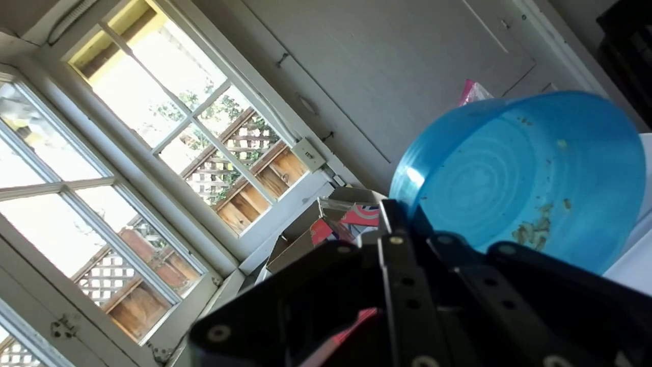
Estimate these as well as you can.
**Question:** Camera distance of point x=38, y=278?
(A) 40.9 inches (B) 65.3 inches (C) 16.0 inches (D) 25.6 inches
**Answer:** D

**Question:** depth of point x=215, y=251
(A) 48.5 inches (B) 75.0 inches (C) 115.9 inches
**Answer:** A

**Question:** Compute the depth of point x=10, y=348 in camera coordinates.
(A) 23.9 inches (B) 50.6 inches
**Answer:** A

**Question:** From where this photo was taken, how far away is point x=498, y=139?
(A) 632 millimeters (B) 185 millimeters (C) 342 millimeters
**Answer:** B

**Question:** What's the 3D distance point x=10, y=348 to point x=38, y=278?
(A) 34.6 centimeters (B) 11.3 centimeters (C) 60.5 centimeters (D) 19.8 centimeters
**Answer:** B

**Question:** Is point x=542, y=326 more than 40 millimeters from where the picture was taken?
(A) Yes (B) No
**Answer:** A

